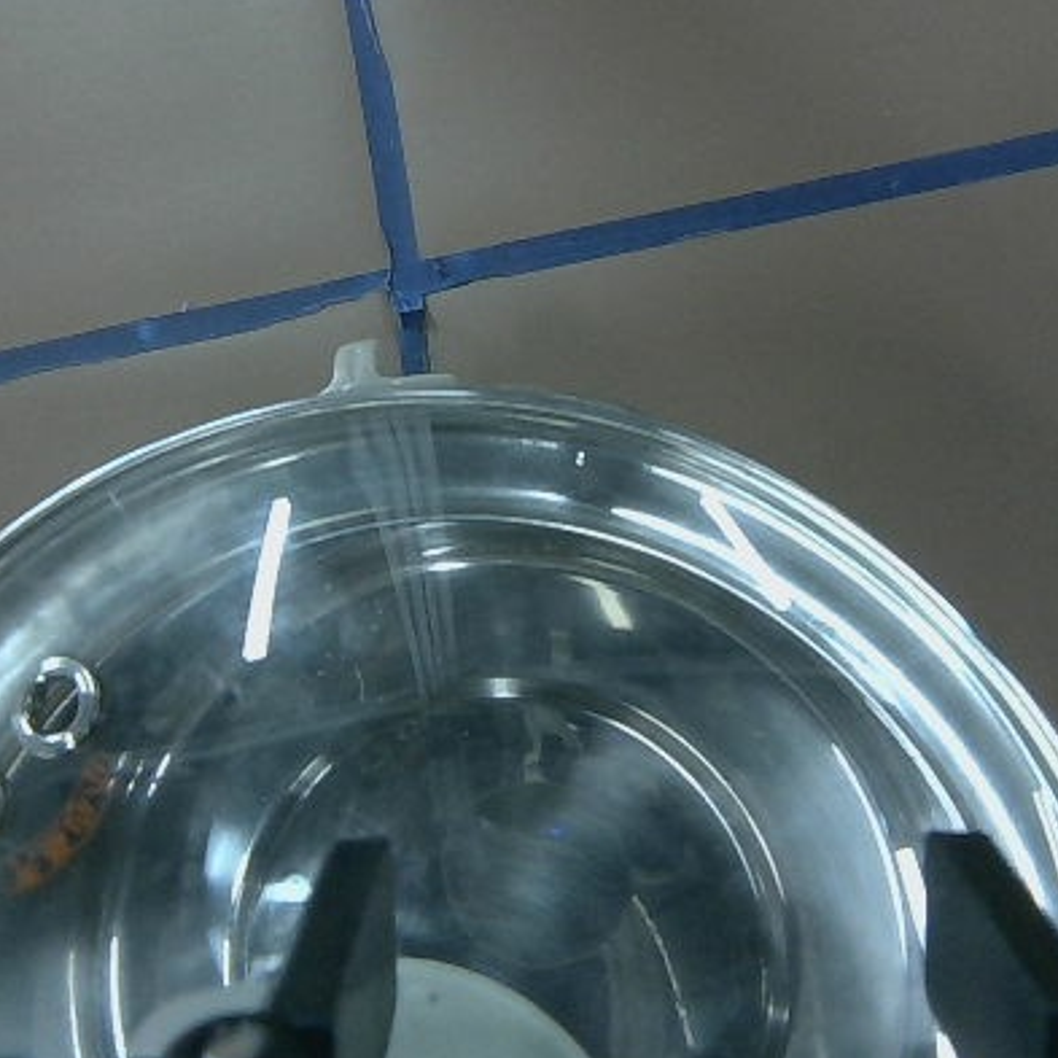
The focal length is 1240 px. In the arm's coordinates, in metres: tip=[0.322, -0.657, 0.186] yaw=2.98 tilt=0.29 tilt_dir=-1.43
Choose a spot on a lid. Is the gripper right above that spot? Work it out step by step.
Lid: at (647, 712)
Going straight down, the gripper lands at: (667, 793)
Error right in the picture: about -0.004 m
Error up in the picture: about 0.019 m
Picture right, in the arm's axes = (cos(yaw), sin(yaw)) = (cos(2.98), sin(2.98)) = (-0.987, 0.161)
Picture up, in the arm's axes = (-sin(yaw), cos(yaw)) = (-0.161, -0.987)
Move = error right * picture right + error up * picture up = -0.004 * (-0.987, 0.161) + 0.019 * (-0.161, -0.987) = (0.001, -0.019) m
New position = tip + move = (0.322, -0.657) + (0.001, -0.019) = (0.323, -0.676) m
Length of the move = sqrt(0.001^2 + (-0.019)^2) = 0.019 m
Lined up (within 0.02 m)? 0.019 < 0.02, so yes
